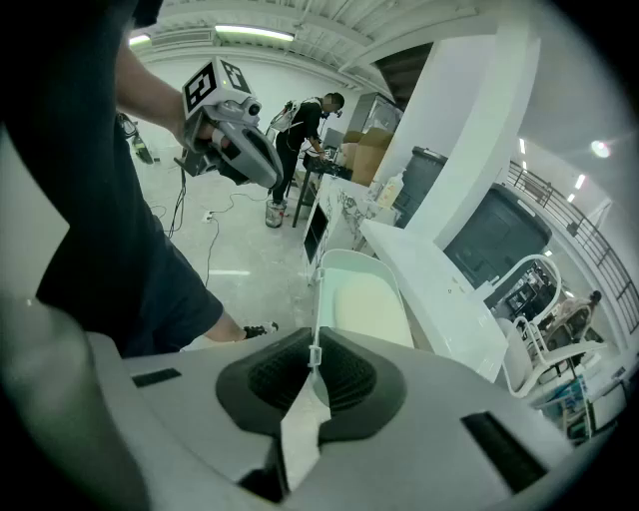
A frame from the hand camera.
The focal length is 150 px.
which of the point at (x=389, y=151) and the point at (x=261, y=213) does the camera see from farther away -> The point at (x=261, y=213).
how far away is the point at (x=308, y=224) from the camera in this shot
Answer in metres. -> 1.33 m.
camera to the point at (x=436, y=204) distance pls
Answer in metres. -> 0.72 m.
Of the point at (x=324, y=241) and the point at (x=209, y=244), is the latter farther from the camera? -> Yes.
